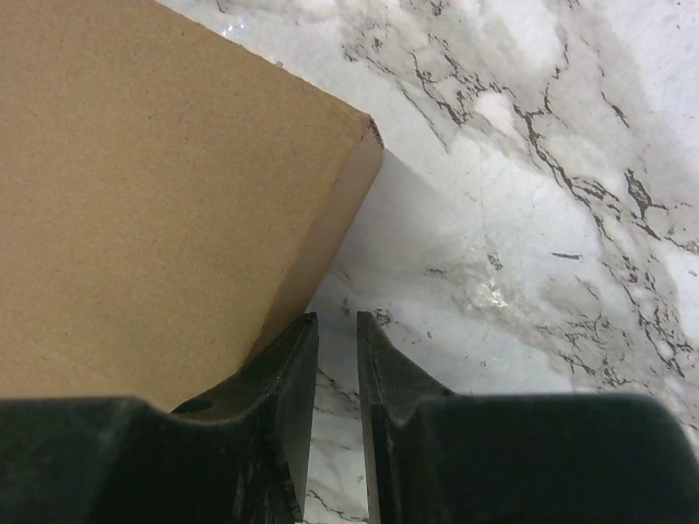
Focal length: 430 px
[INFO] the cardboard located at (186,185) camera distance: 9.7 cm
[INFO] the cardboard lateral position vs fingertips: 3.2 cm left
